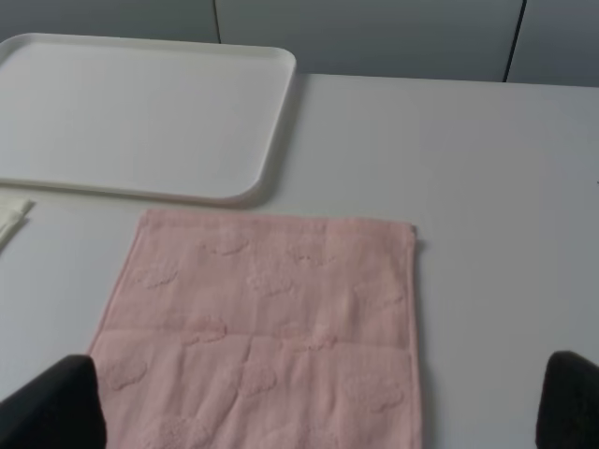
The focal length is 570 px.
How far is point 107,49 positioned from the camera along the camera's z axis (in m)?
0.712

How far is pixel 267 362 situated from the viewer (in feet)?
1.350

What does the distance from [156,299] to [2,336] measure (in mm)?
115

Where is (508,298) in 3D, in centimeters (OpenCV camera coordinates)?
(16.1, 5.6, 44.7)

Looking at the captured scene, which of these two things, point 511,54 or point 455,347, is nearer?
point 455,347

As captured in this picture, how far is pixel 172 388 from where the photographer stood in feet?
1.305

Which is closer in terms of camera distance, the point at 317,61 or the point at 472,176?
the point at 472,176

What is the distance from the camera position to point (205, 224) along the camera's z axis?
19.83 inches

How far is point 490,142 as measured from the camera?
0.573m

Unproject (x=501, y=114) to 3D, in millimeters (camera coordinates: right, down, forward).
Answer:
(209, -118, 602)

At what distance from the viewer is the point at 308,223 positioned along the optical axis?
0.502 m

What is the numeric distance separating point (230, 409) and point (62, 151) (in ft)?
1.118

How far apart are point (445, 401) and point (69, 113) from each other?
1.593 ft

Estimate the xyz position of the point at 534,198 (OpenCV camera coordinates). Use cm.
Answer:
(21.1, -2.5, 51.9)

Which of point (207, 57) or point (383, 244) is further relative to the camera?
point (207, 57)

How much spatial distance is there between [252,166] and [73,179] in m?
0.171

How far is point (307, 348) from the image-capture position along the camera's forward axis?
418 millimetres

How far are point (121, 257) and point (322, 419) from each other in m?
0.219

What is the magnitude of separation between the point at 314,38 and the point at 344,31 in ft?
0.142

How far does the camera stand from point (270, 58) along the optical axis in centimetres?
68.9

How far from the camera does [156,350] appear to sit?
16.50 inches
